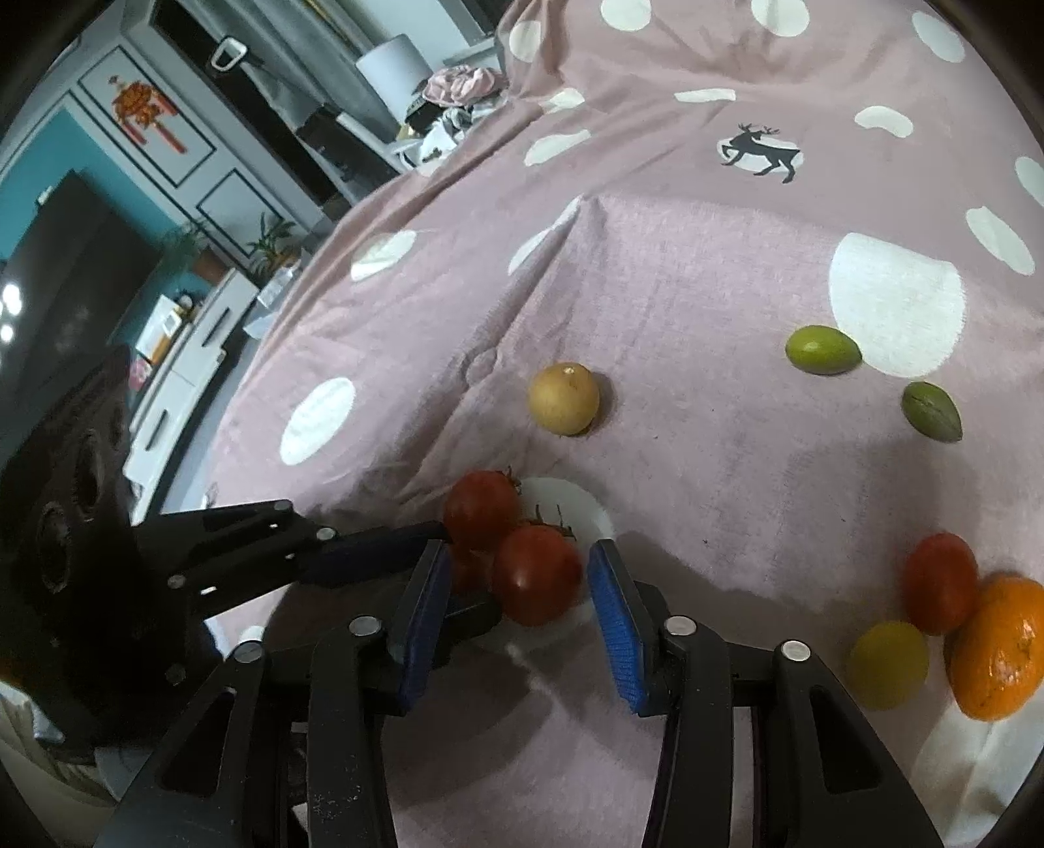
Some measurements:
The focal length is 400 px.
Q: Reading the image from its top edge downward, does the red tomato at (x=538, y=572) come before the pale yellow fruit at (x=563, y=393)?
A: no
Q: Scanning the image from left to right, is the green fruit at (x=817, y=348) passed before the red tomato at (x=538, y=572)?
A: no
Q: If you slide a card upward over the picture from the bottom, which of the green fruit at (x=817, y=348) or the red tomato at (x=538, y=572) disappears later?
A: the green fruit
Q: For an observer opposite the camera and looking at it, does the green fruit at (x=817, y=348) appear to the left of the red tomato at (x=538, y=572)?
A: yes
